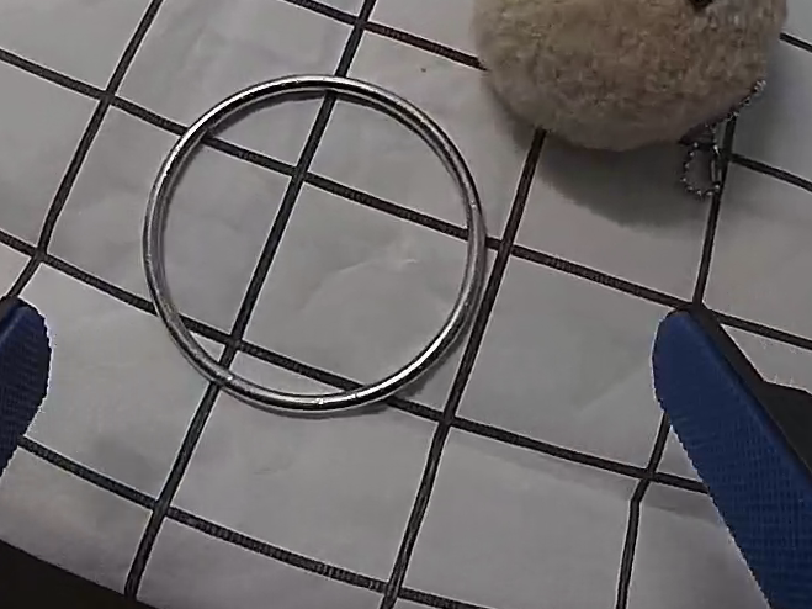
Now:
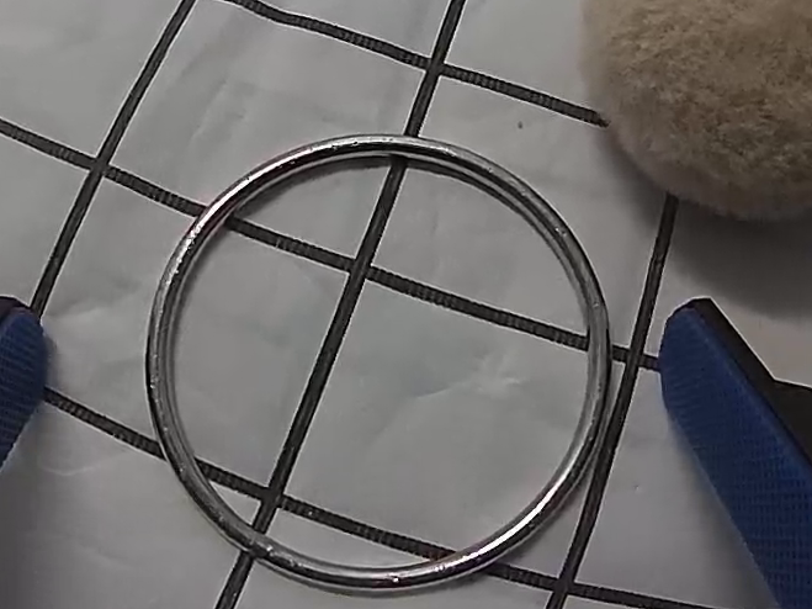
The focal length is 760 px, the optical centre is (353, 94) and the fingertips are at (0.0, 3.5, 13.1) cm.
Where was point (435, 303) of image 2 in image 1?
[354, 201]
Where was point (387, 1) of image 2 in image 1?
out of view
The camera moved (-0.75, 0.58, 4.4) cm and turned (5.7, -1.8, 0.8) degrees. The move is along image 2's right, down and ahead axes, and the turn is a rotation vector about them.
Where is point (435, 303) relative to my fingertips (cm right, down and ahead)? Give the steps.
Same point in image 1: (354, 201)
Lens distortion: small
Without the rotation = (354, 201) rotated by (-5.7, 1.8, -0.8) degrees = (380, 279)
Disparity in x = 380 - 435 = -55 px
Pixels from centre = 380 - 353 = 27 px
Depth = (focal length · move right - pixels from centre · move ahead) / disparity = (760 · (-0.75) - 27 · 4.4) / (-55) = (-570 - 118.8) / (-55) = -688.8 / (-55) = 12.5 cm
Right of the camera = (x - centre x) · depth / focal length = (435 - 353) · 12.5 / 760 = 1.3 cm
Down from the camera = (y - centre y) · depth / focal length = (303 - 94) · 12.5 / 760 = 3.4 cm
Offset = (right, down, depth) - fingertips = (1.3, 3.4, 12.5) - (0.0, 3.5, 13.1) = (1.3, -0.1, -0.6) cm
Between the fingers? yes
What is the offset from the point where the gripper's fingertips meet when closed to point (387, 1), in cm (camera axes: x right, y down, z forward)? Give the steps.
Same point in image 1: out of view, so can't triangulate
Estimated depth ≈ 14.2 cm
Right of the camera = (x - centre x) · depth / focal length = (387 - 353) · 14.2 / 760 = 0.6 cm
Down from the camera = (y - centre y) · depth / focal length = (1 - 94) · 14.2 / 760 = -1.7 cm
Offset = (right, down, depth) - fingertips = (0.6, -1.7, 14.2) - (0.0, 3.5, 13.1) = (0.6, -5.2, 1.1) cm
Between the fingers? no
